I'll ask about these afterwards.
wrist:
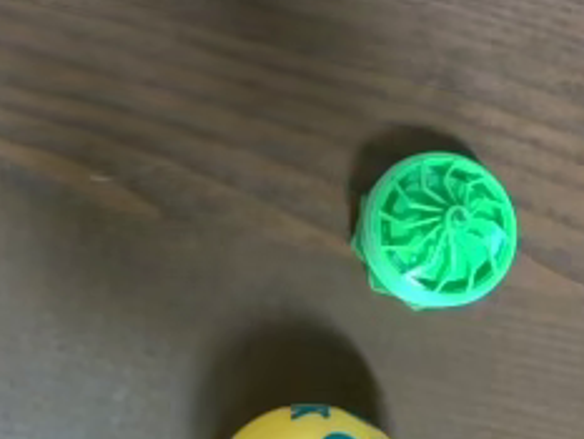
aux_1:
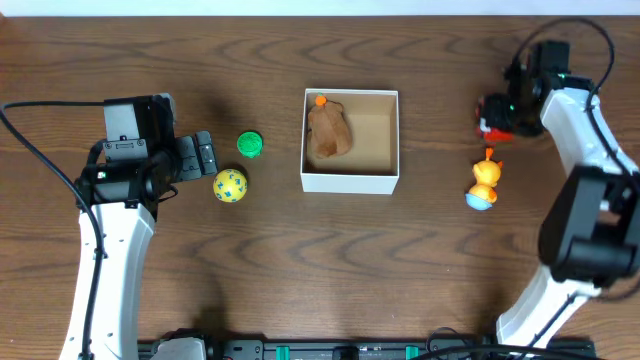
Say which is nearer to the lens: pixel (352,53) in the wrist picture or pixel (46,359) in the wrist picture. Pixel (46,359) in the wrist picture.
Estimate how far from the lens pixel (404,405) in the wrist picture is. 29.0 centimeters.
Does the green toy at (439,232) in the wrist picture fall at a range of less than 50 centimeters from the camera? Yes.
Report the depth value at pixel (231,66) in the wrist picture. 30.3 centimeters.
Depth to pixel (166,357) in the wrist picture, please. 27.7 centimeters.
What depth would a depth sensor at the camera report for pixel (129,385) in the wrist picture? 27.2 centimeters.
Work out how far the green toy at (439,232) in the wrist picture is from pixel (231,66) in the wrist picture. 9.7 centimeters.
